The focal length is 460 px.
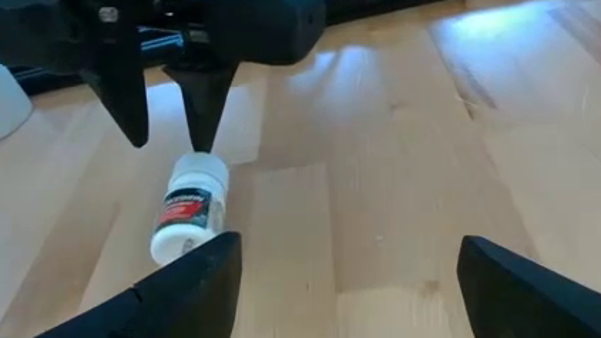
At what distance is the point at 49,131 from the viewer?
44.0 centimetres

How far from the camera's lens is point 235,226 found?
11.40 inches

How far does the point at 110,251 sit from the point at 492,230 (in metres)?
0.231

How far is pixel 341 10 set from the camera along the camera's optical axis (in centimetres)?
46.0

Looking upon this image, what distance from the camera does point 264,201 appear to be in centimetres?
30.2

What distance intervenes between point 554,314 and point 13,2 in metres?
0.209

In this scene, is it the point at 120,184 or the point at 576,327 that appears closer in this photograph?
the point at 576,327

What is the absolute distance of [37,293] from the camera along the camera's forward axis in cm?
28.2

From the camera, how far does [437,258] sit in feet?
0.777

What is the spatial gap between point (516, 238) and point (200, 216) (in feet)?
0.542

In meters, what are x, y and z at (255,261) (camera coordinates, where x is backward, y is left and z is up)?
(-0.263, 0.025, -0.053)

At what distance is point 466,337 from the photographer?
20.0 cm

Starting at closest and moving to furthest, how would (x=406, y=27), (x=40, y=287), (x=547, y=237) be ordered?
1. (x=547, y=237)
2. (x=40, y=287)
3. (x=406, y=27)

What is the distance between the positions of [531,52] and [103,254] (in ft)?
1.166

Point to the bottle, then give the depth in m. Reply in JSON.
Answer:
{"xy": [190, 203], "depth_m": 0.248}

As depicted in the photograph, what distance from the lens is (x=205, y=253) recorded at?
9.1 cm

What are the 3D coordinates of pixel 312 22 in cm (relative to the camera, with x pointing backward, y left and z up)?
(-21.9, -0.6, 7.0)

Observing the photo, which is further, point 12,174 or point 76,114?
point 76,114
